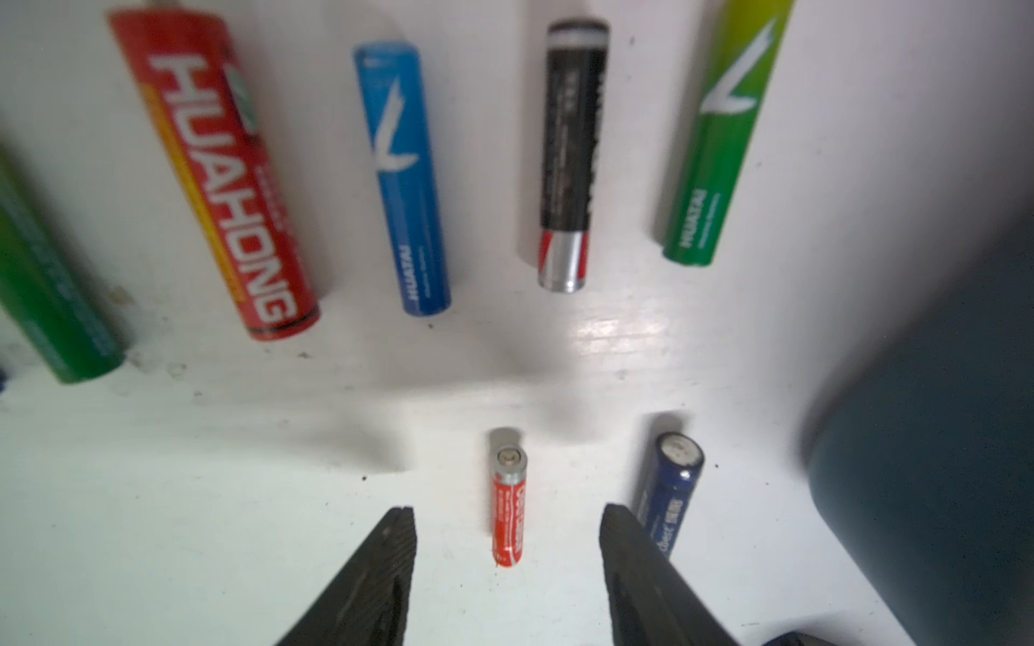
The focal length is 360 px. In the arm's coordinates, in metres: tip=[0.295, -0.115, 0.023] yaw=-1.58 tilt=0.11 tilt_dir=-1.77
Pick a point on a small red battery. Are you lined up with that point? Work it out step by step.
Small red battery: pixel (508, 491)
Going straight down, the gripper lands at: (510, 492)
Gap right in the picture ≈ -0.001 m
Gap up in the picture ≈ 0.000 m
Picture right, in the arm's axes = (cos(yaw), sin(yaw)) = (cos(-1.58), sin(-1.58)) = (-0.009, -1.000)
Picture up, in the arm's axes = (-sin(yaw), cos(yaw)) = (1.000, -0.009)
Move = gap right × picture right + gap up × picture up = -0.001 × (-0.009, -1.000) + 0.000 × (1.000, -0.009) = (0.000, 0.001) m
Goal = tip + move = (0.295, -0.115) + (0.000, 0.001) = (0.295, -0.114) m
Distance to move = √(0.000² + 0.001²) = 0.001 m
Lined up (within 0.02 m)? 0.001 < 0.02, so yes
